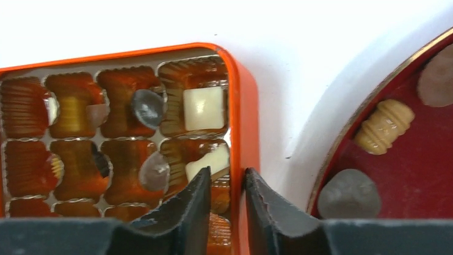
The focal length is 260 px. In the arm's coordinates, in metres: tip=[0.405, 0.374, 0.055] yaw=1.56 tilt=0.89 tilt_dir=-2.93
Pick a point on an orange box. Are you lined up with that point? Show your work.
Orange box: pixel (23, 141)
Where the gripper would land if lowered straight down: (233, 169)
Gap right in the picture: about -0.154 m
Gap up in the picture: about 0.017 m
Picture right, in the arm's axes = (cos(yaw), sin(yaw)) = (cos(1.56), sin(1.56)) = (0.011, 1.000)
Picture up, in the arm's axes = (-sin(yaw), cos(yaw)) = (-1.000, 0.011)
Move = gap right * picture right + gap up * picture up = -0.154 * (0.011, 1.000) + 0.017 * (-1.000, 0.011) = (-0.019, -0.154) m
Target = tip + move = (0.405, 0.374) + (-0.019, -0.154) = (0.386, 0.220) m
Distance to move = sqrt((-0.019)^2 + (-0.154)^2) = 0.155 m
Lined up (within 0.02 m)? 0.155 >= 0.02, so no
